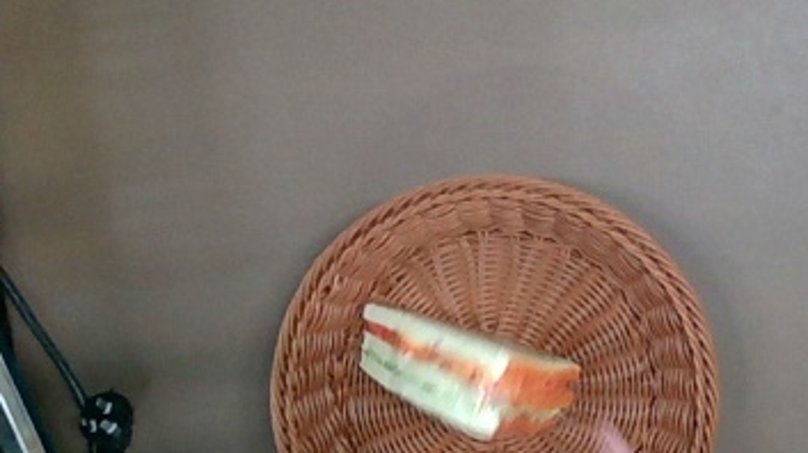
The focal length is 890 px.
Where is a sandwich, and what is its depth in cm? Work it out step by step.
Position in the image: (463, 371)
Edge pixels: (361, 351), (560, 411)
Span in the image = sqrt((560 - 361)**2 + (411 - 351)**2) = 208 px
Actual span ~ 14.0 cm
Depth = focal length * actual span / span in the image = 890 * 14.0 / 208 = 59.9 cm
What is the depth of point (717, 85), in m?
0.606
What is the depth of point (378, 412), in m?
0.621
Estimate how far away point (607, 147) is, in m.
0.613
